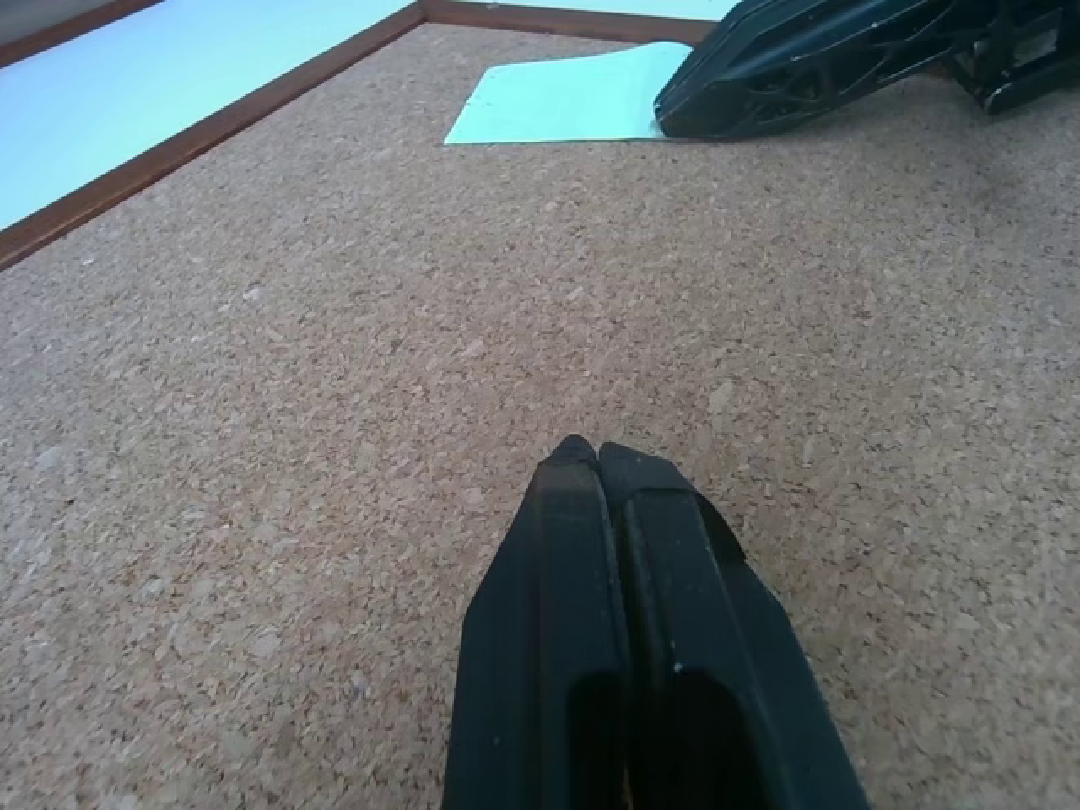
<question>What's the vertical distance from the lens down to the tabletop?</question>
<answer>9.0 centimeters</answer>
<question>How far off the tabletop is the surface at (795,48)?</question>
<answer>2.3 centimeters</answer>
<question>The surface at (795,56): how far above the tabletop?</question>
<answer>2.1 centimeters</answer>
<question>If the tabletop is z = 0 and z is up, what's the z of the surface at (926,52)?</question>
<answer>1.9 centimeters</answer>
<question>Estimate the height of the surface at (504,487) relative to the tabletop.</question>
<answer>0.0 centimeters</answer>
